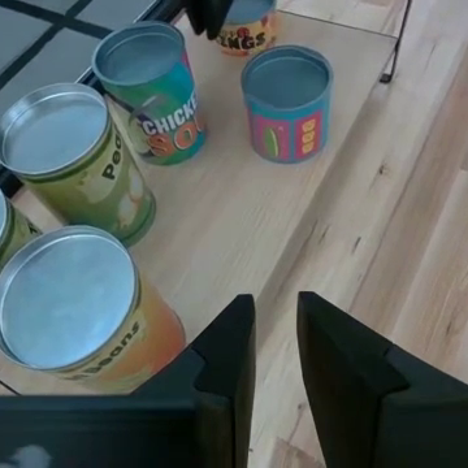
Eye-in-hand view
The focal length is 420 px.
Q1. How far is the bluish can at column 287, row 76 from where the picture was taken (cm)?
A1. Depth: 30.2 centimeters.

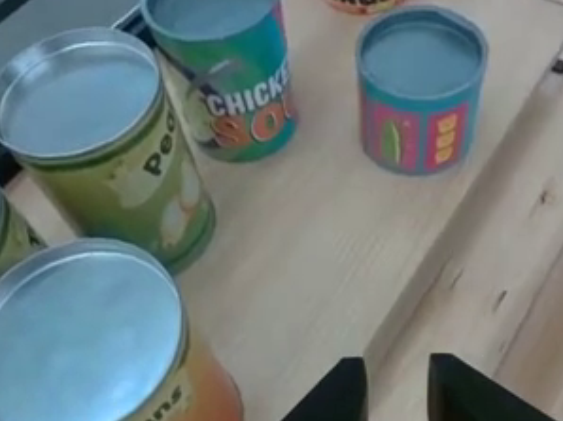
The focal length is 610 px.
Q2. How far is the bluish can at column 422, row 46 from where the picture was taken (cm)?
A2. Depth: 30.4 centimeters.

